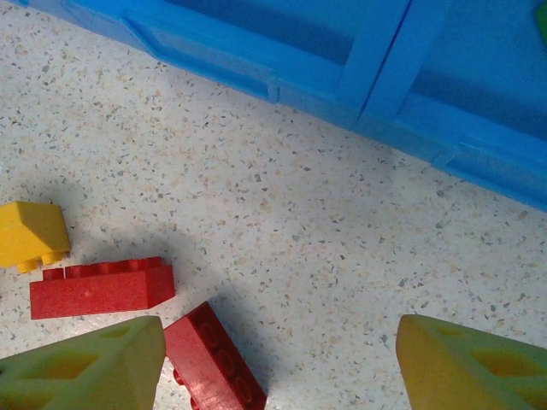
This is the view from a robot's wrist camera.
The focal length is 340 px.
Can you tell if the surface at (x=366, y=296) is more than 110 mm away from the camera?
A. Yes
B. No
A. Yes
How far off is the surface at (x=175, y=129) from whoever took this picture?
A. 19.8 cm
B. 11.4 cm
A. 19.8 cm
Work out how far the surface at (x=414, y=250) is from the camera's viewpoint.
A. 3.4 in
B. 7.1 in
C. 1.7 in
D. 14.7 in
B. 7.1 in
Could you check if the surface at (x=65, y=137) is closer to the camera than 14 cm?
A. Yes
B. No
B. No
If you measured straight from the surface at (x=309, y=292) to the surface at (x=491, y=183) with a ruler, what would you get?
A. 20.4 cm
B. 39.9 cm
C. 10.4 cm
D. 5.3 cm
C. 10.4 cm
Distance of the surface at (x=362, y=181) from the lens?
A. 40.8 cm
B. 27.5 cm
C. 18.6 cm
C. 18.6 cm
